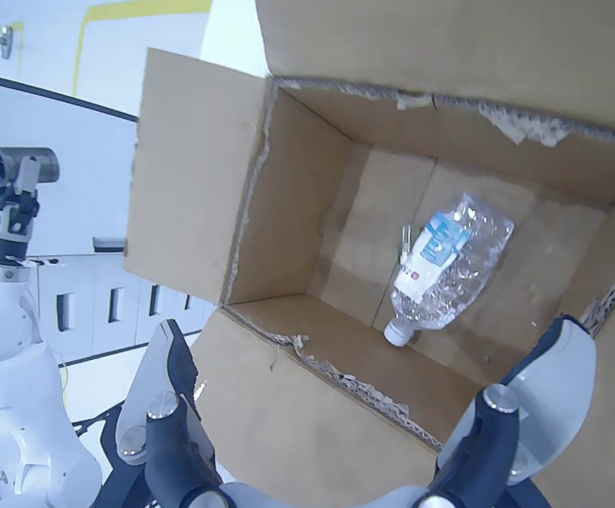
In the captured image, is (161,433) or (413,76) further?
(413,76)

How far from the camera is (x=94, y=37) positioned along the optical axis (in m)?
1.96

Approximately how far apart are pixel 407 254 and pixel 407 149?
0.13 m

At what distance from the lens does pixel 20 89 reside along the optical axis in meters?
0.65

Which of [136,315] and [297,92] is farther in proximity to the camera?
[136,315]

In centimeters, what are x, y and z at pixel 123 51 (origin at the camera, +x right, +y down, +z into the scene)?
(-102.6, -112.4, 181.1)

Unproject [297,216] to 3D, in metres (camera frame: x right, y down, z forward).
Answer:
(-0.013, -0.040, 0.393)

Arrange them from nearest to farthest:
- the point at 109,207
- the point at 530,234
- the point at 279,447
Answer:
the point at 279,447 → the point at 530,234 → the point at 109,207

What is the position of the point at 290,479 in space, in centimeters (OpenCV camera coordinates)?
(-1.5, 18.7, 23.6)

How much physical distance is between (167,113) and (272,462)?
1.119 ft

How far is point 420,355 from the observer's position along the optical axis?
0.36m

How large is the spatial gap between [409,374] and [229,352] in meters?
0.19

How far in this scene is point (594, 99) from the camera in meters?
0.15

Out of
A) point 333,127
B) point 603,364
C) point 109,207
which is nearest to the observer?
point 603,364

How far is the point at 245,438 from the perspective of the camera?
266 mm

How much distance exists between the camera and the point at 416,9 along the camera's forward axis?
183 millimetres

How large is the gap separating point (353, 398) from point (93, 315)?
3.136ft

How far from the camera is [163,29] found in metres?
1.62

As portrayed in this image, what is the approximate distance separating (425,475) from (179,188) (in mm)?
342

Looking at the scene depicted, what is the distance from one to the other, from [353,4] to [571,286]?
30.1cm

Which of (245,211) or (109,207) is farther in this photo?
(109,207)

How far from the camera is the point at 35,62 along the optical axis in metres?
2.49

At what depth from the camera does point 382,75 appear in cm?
22.4
